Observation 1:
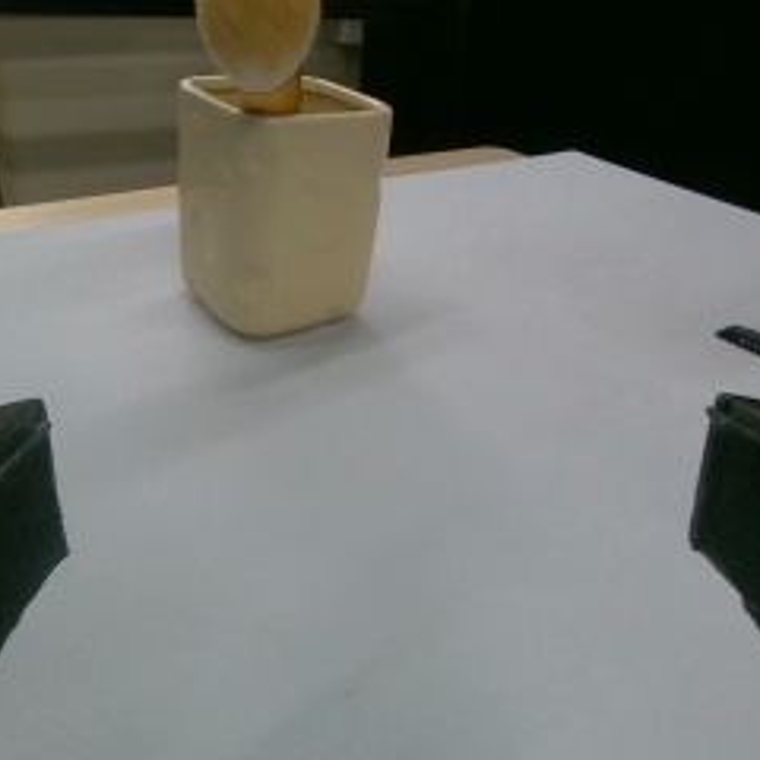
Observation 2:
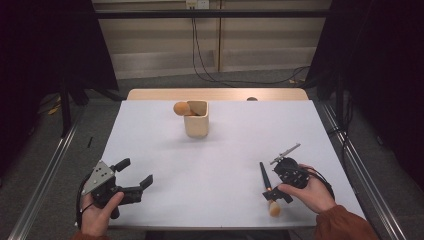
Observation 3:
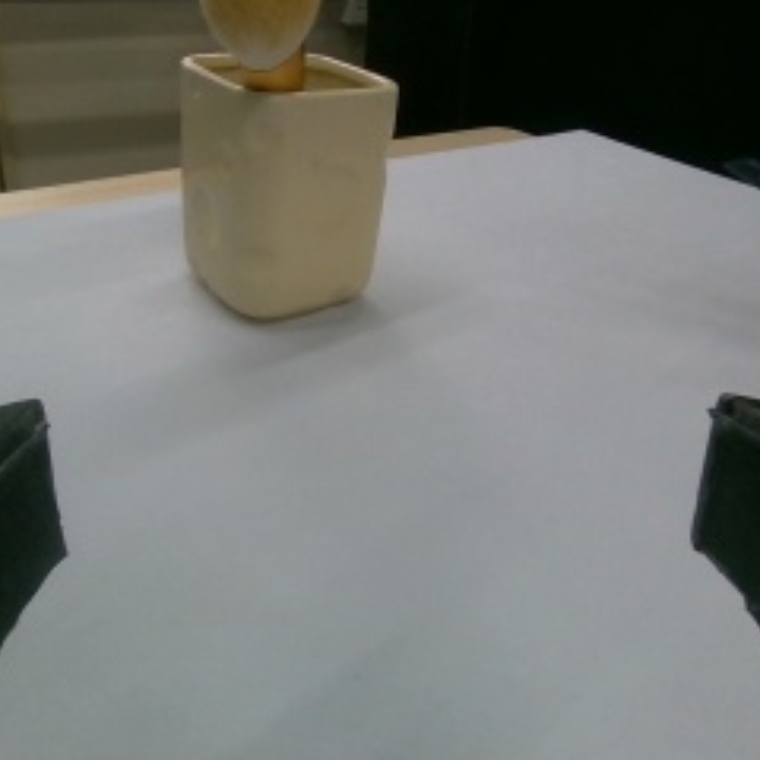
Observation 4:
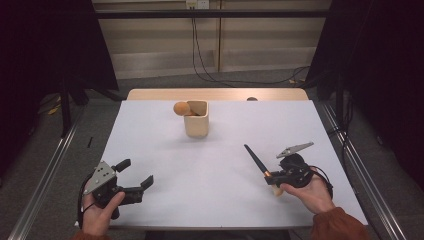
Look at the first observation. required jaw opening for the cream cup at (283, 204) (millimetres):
98
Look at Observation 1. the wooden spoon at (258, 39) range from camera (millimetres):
237
